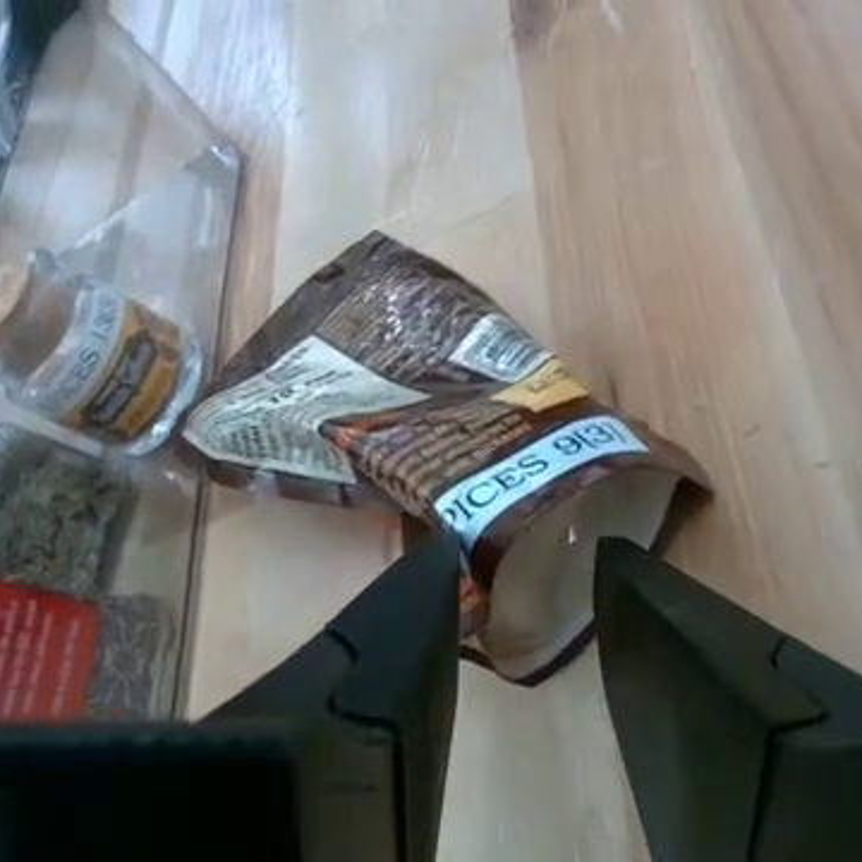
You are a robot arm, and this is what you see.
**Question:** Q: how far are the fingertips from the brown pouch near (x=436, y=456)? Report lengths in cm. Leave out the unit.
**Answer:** 2.8

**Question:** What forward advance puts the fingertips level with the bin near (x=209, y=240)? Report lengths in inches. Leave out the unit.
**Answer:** 6.7

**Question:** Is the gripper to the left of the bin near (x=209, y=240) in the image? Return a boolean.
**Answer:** False

